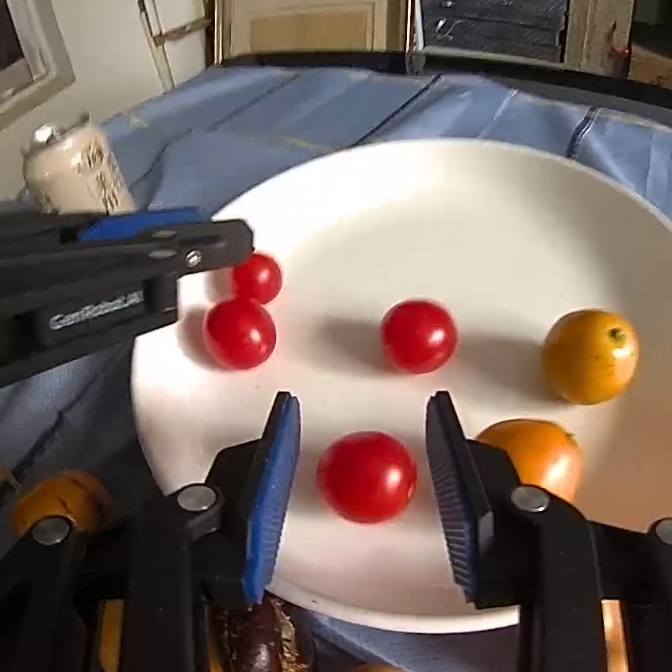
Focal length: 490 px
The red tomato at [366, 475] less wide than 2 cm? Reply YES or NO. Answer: NO.
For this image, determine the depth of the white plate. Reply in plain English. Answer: The distance between the lens and the white plate is 25.6 cm.
